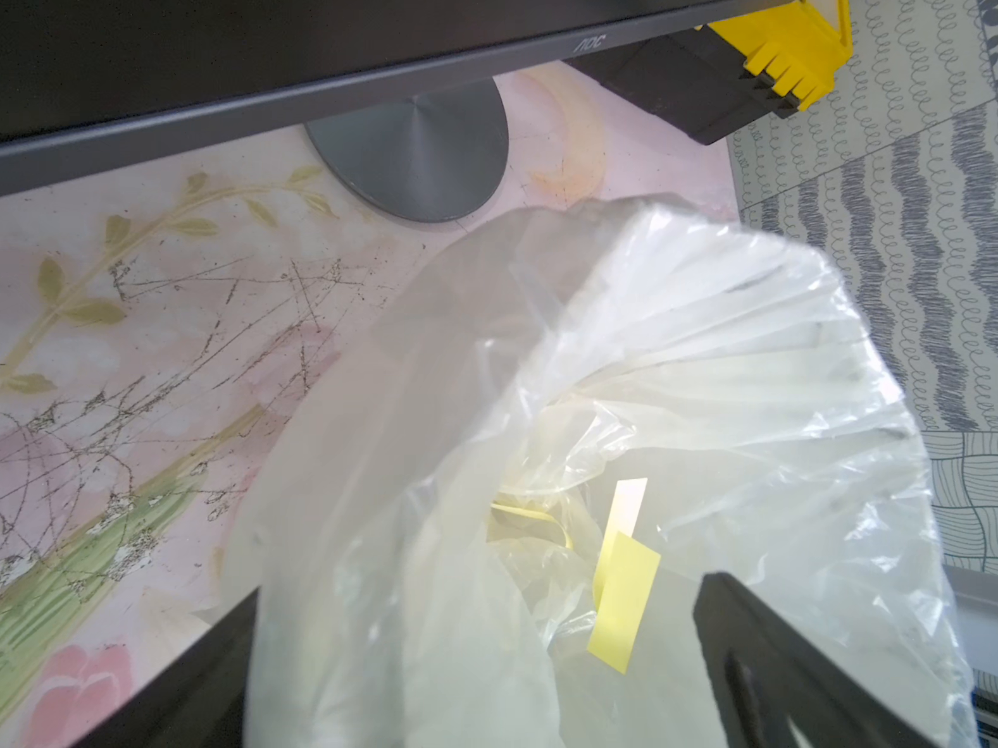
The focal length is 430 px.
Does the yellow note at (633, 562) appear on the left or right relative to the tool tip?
Confirmed: right.
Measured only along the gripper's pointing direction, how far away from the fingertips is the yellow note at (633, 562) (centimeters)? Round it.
Roughly 9 centimeters.
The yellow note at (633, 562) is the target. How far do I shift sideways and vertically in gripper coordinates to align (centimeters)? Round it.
It's 7 centimeters right and 10 centimeters down in the gripper's frame.
